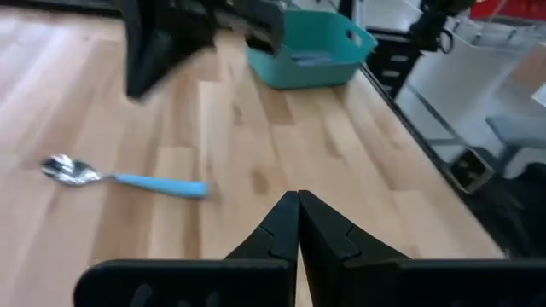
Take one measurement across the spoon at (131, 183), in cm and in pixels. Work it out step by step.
Real span: about 15.3 cm
Opposite edges: (41, 165), (201, 197)
Apparent span = sqrt((201 - 41)^2 + (197 - 165)^2) = 163 px
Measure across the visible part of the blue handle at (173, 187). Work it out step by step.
Real span: about 8.7 cm
Opposite edges: (118, 181), (208, 191)
Apparent span = sqrt((208 - 118)^2 + (191 - 181)^2) = 91 px
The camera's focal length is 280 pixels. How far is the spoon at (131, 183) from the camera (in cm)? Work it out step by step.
Depth = focal length * real span / apparent span = 280 * 15.3 / 163 = 26.3 cm
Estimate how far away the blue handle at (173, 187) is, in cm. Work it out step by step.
Depth = focal length * real span / apparent span = 280 * 8.7 / 91 = 26.8 cm
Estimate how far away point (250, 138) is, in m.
0.353
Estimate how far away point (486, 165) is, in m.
0.313
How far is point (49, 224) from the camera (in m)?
0.231
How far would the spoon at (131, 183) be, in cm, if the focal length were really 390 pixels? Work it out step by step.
Depth = focal length * real span / apparent span = 390 * 15.3 / 163 = 36.6 cm
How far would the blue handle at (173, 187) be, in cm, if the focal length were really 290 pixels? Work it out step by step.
Depth = focal length * real span / apparent span = 290 * 8.7 / 91 = 27.7 cm
